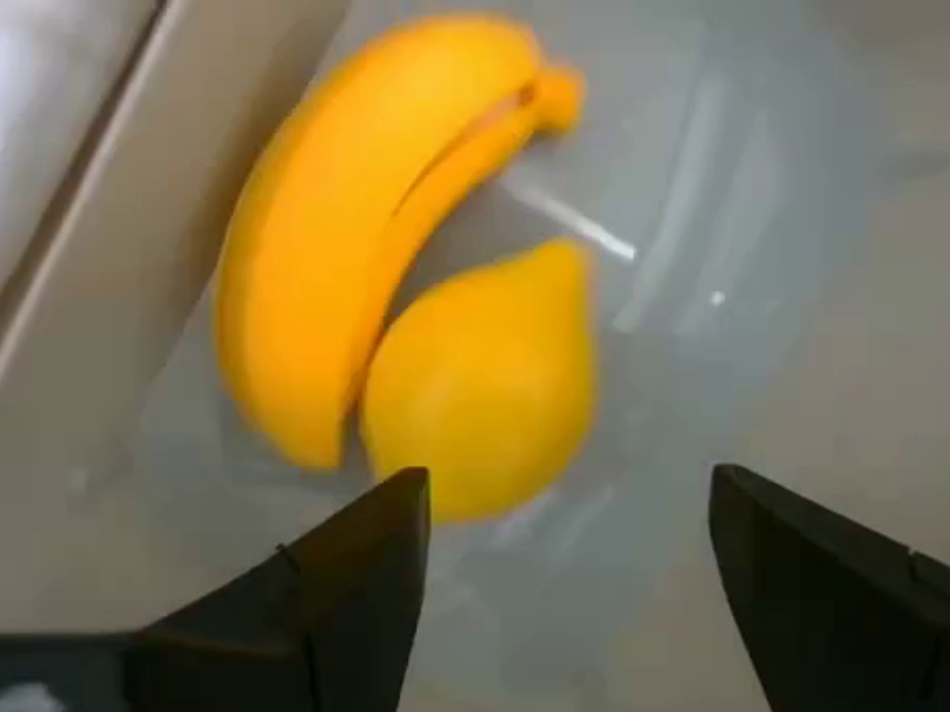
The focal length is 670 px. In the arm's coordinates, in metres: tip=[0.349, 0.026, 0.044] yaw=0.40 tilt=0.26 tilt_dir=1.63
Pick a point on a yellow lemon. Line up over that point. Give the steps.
Yellow lemon: pixel (484, 388)
Spot straight below the gripper: (555, 473)
Gap right in the picture ~ -0.013 m
Gap up in the picture ~ 0.016 m
Picture right, in the arm's axes = (cos(yaw), sin(yaw)) = (cos(0.40), sin(0.40)) = (0.921, 0.389)
Picture up, in the arm's axes = (-sin(yaw), cos(yaw)) = (-0.389, 0.921)
Move = gap right * picture right + gap up * picture up = -0.013 * (0.921, 0.389) + 0.016 * (-0.389, 0.921) = (-0.018, 0.010) m
New position = tip + move = (0.349, 0.026) + (-0.018, 0.010) = (0.331, 0.036) m
Distance to move = sqrt((-0.018)**2 + 0.010**2) = 0.021 m
Lined up to begin with (within 0.02 m)? 0.021 >= 0.02, so no
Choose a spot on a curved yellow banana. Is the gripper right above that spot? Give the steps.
Curved yellow banana: pixel (355, 230)
Spot straight below the gripper: (555, 473)
Gap right in the picture ~ -0.034 m
Gap up in the picture ~ 0.043 m
Picture right, in the arm's axes = (cos(yaw), sin(yaw)) = (cos(0.40), sin(0.40)) = (0.921, 0.389)
Picture up, in the arm's axes = (-sin(yaw), cos(yaw)) = (-0.389, 0.921)
Move = gap right * picture right + gap up * picture up = -0.034 * (0.921, 0.389) + 0.043 * (-0.389, 0.921) = (-0.048, 0.026) m
New position = tip + move = (0.349, 0.026) + (-0.048, 0.026) = (0.301, 0.052) m
Distance to move = sqrt((-0.048)**2 + 0.026**2) = 0.055 m
Lined up (within 0.02 m)? 0.055 >= 0.02, so no
